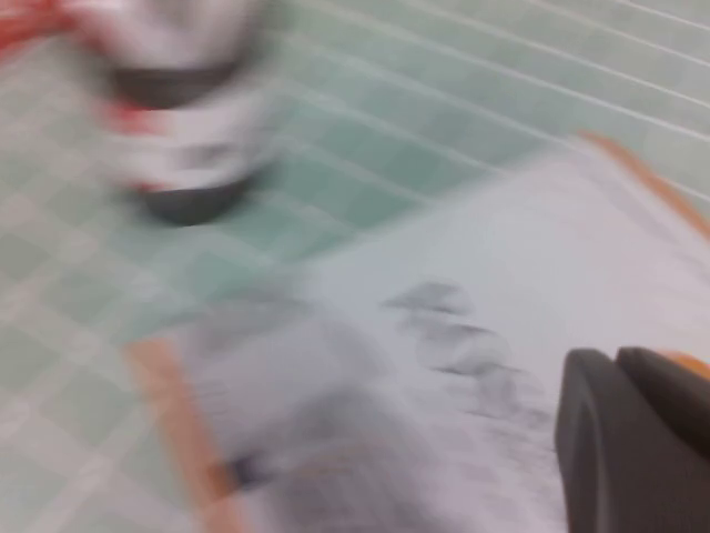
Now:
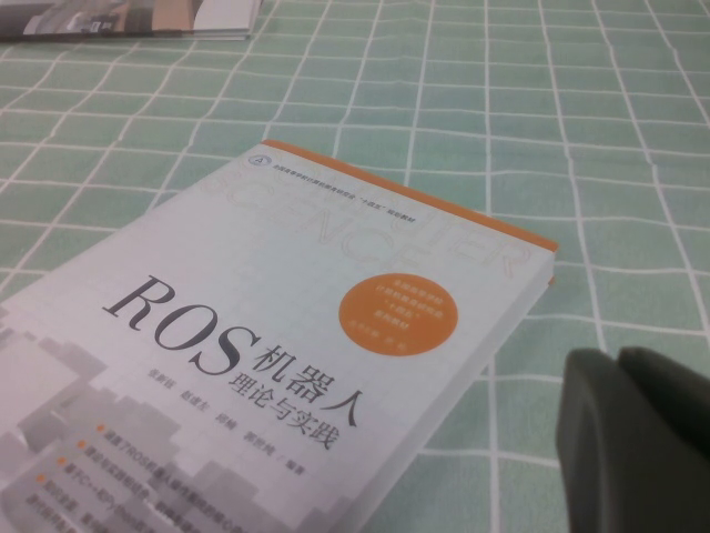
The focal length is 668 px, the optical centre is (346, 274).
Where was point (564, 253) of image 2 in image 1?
out of view
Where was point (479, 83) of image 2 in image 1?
out of view
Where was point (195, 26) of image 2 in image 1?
out of view
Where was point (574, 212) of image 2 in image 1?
out of view
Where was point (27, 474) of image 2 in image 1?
[277, 475]
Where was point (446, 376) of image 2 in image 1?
hidden
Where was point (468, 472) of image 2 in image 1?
out of view
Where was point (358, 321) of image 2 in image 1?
hidden
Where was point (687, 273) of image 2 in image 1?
out of view
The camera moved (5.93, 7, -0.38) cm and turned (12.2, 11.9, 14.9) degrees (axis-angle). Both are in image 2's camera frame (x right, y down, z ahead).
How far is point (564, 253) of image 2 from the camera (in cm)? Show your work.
Same point in image 1: out of view, so can't triangulate
Depth ≈ 33.5 cm
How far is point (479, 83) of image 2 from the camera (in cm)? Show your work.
Same point in image 1: out of view, so can't triangulate
Depth ≈ 47.6 cm
